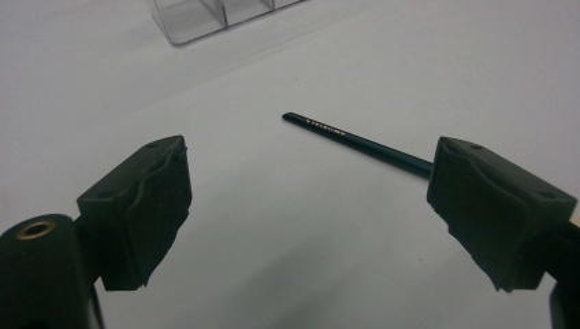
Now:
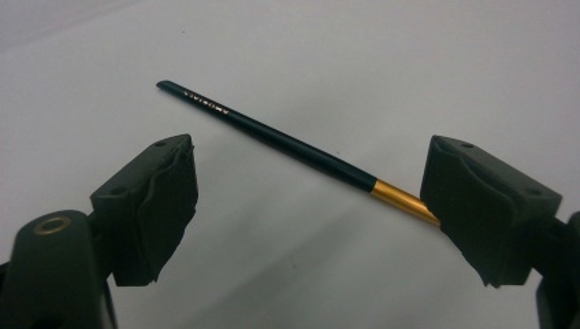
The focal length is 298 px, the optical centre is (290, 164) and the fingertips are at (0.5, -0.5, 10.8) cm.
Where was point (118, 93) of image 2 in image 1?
[251, 123]
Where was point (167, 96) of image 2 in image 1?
[290, 125]
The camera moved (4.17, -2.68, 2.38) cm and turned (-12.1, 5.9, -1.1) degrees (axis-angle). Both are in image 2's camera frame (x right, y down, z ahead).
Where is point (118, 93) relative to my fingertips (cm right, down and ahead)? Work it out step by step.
Same point in image 1: (251, 123)
Lens distortion: small
Without the rotation = (251, 123) rotated by (12.1, -5.9, 1.1) degrees = (218, 53)
Shift in x = 218 - 118 = 100 px
Pixels from centre = 218 - 290 = -72 px
Depth = (focal length * move right - pixels from centre * move ahead) / shift = (298 * 4.17 - (-72) * 2.38) / 100 = (1242.66 - (-171.36)) / 100 = 1414.02 / 100 = 14.1 cm
Right of the camera = (x - centre x) * depth / focal length = (118 - 290) * 14.1 / 298 = -8.1 cm
Down from the camera = (y - centre y) * depth / focal length = (93 - 164) * 14.1 / 298 = -3.4 cm
From the fingertips = (right, down, depth) - fingertips = (-8.1, -3.4, 14.1) - (0.5, -0.5, 10.8) = (-8.6, -2.9, 3.3) cm
Is that point where the fingertips would close? no
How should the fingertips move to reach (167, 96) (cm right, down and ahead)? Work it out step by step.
Same point in image 1: (290, 125)
Lens distortion: small
Without the rotation = (290, 125) rotated by (12.1, -5.9, 1.1) degrees = (260, 57)
Shift in x = 260 - 167 = 93 px
Pixels from centre = 260 - 290 = -30 px
Depth = (focal length * move right - pixels from centre * move ahead) / shift = (298 * 4.17 - (-30) * 2.38) / 93 = (1242.66 - (-71.4)) / 93 = 1314.06 / 93 = 14.1 cm
Right of the camera = (x - centre x) * depth / focal length = (167 - 290) * 14.1 / 298 = -5.8 cm
Down from the camera = (y - centre y) * depth / focal length = (96 - 164) * 14.1 / 298 = -3.2 cm
From the fingertips = (right, down, depth) - fingertips = (-5.8, -3.2, 14.1) - (0.5, -0.5, 10.8) = (-6.3, -2.7, 3.3) cm
Is that point where the fingertips would close? no
